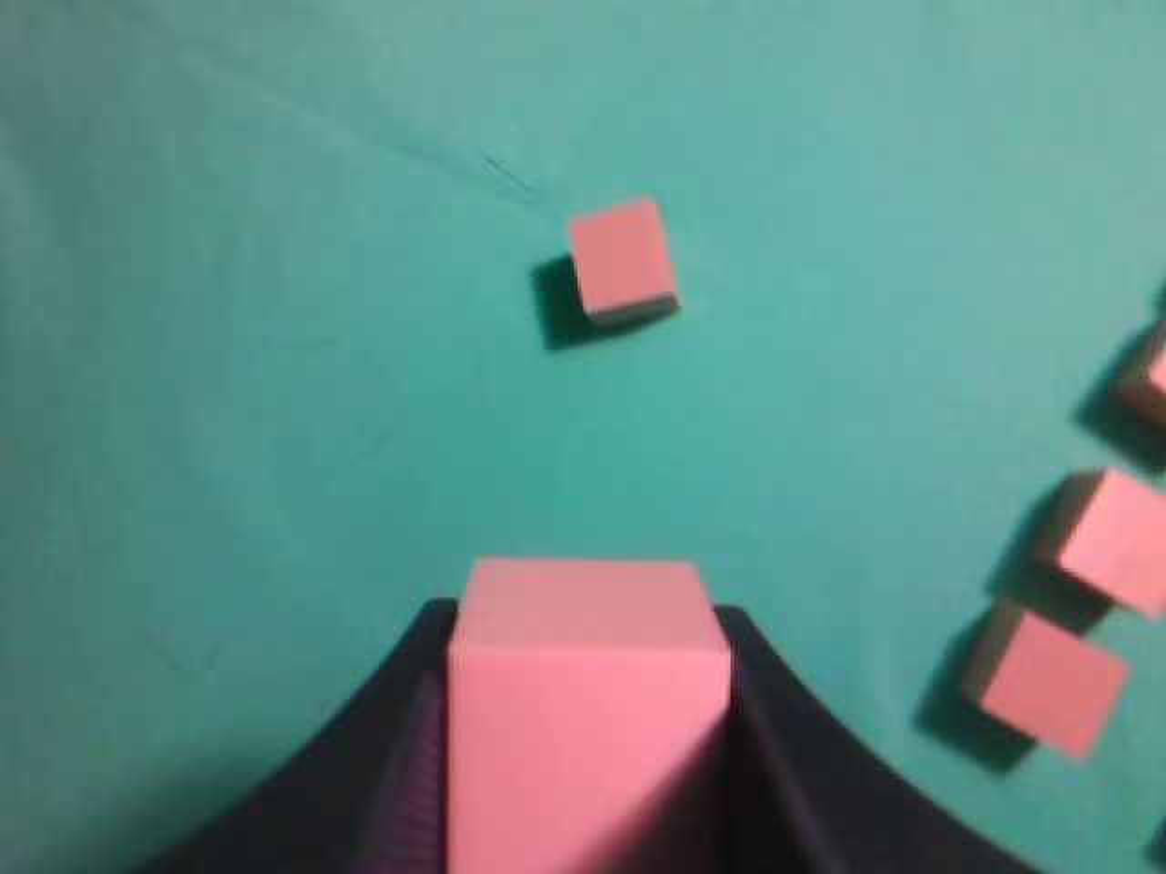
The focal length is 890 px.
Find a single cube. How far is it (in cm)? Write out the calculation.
Location: (622, 261)
Edge pixels: (610, 208), (633, 317)
Span in the image = sqrt((633 - 610)**2 + (317 - 208)**2) = 111 px
True span ~ 3.6 cm
Depth = focal length * true span / span in the image = 890 * 3.6 / 111 = 28.9 cm
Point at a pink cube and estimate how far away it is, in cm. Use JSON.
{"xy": [580, 701], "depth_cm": 9.7}
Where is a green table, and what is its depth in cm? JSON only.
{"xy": [237, 365], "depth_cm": 33.6}
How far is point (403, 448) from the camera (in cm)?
32.2
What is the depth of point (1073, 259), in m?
0.295
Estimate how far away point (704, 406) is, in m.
0.309
